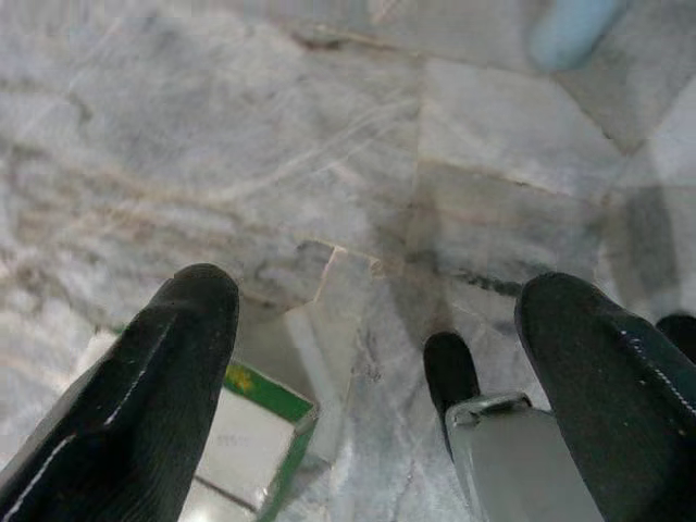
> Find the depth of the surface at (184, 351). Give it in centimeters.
7.1cm.
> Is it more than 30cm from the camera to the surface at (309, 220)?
Yes.
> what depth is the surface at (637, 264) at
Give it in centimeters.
63.1cm.
